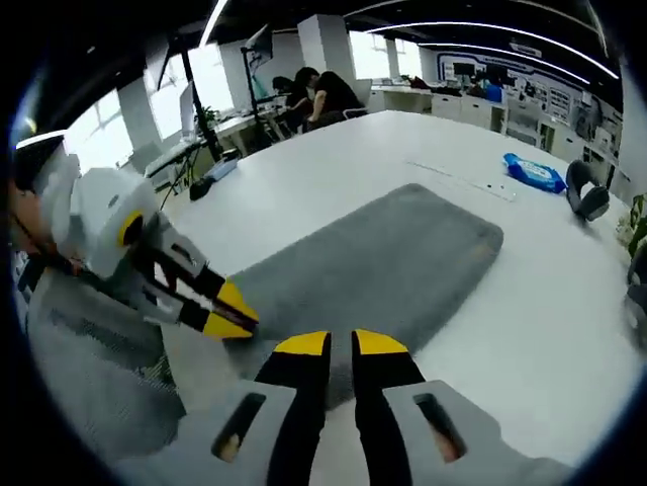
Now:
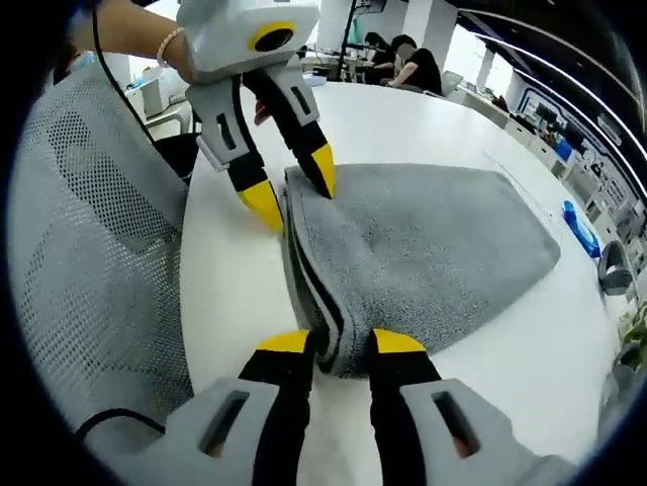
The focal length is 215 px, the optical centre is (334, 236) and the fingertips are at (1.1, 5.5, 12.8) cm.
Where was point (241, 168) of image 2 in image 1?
[188, 316]
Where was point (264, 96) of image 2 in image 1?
[161, 261]
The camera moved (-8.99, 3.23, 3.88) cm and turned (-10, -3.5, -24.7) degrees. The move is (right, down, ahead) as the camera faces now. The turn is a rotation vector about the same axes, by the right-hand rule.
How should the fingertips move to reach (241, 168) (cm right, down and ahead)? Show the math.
Same point in image 1: (188, 316)
Lens distortion: too large to triangulate
Depth ≈ 13.3 cm
Right of the camera ≈ -6.5 cm
Down from the camera ≈ -4.7 cm
From the fingertips = (right, down, depth) - fingertips = (-6.5, -4.7, 13.3) - (1.1, 5.5, 12.8) = (-7.6, -10.2, 0.5) cm
Would closing now pinch that exact spot? no
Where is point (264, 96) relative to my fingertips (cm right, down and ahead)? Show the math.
Same point in image 1: (161, 261)
Lens distortion: too large to triangulate
Depth ≈ 13.8 cm
Right of the camera ≈ -5.6 cm
Down from the camera ≈ -11.1 cm
From the fingertips = (right, down, depth) - fingertips = (-5.6, -11.1, 13.8) - (1.1, 5.5, 12.8) = (-6.7, -16.6, 1.0) cm
Would closing now pinch that exact spot? no
